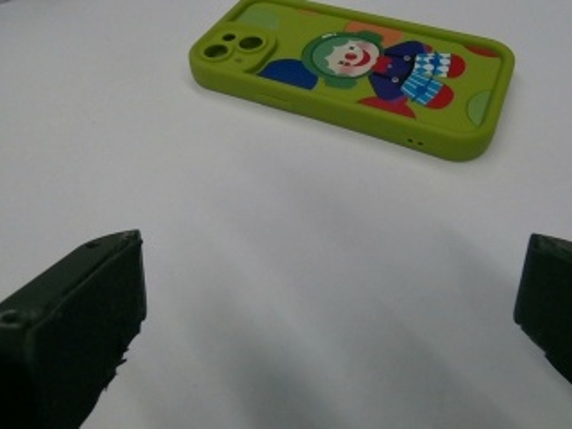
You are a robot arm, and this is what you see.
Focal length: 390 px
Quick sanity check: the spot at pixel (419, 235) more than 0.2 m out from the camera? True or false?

false

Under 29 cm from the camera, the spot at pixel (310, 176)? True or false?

true

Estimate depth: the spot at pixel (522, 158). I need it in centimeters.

16.0 cm

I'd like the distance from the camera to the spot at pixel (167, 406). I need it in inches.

4.7 in

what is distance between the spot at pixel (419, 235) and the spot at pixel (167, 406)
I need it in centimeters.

10.3 cm

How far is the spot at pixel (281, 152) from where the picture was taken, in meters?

0.173 m

